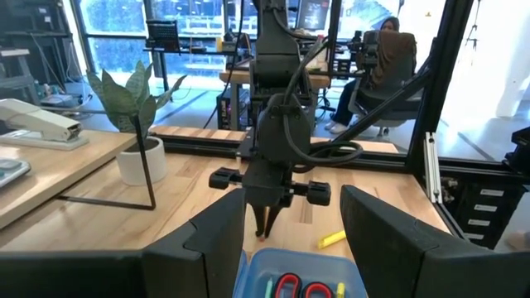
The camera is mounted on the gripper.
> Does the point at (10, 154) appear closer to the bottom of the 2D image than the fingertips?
no
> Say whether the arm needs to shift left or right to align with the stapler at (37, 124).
left
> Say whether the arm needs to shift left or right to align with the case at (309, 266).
right
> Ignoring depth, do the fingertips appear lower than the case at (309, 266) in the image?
no
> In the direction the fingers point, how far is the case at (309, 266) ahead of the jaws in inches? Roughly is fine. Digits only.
7
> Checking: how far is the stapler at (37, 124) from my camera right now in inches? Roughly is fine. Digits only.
14
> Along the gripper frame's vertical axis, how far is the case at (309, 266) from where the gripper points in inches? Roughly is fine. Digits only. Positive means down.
8
